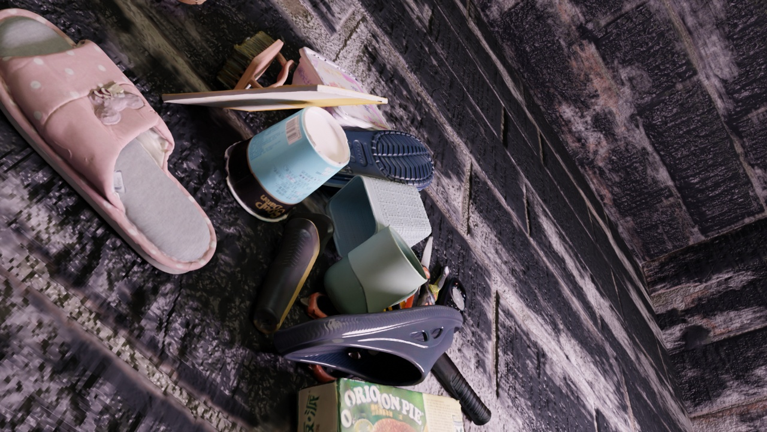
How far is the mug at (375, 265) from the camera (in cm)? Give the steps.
Edge pixels: (334, 306), (412, 251)
Physical size across the line of sight ≈ 12.0 cm
Size in the image = √((412 − 334)² + (306 − 251)²) = 95 px
Focal length ≈ 550 px
Distance from the camera = focal length × physical size ÷ size in the image = 550 × 12.0 ÷ 95 = 69.5 cm
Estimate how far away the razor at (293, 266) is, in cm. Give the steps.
Edge pixels: (319, 213), (256, 328)
Physical size across the line of sight ≈ 14.8 cm
Size in the image = √((319 − 256)² + (328 − 213)²) = 131 px
Distance from the camera = focal length × physical size ÷ size in the image = 550 × 14.8 ÷ 131 = 62.1 cm
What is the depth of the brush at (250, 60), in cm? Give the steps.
Edge pixels: (222, 65), (293, 65)
Physical size across the line of sight ≈ 9.4 cm
Size in the image = 293 − 222 = 71 px
Distance from the camera = focal length × physical size ÷ size in the image = 550 × 9.4 ÷ 71 = 72.8 cm
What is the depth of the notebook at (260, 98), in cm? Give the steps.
Edge pixels: (165, 102), (358, 92)
Physical size across the line of sight ≈ 21.6 cm
Size in the image = √((358 − 165)² + (102 − 92)²) = 193 px
Distance from the camera = focal length × physical size ÷ size in the image = 550 × 21.6 ÷ 193 = 61.6 cm
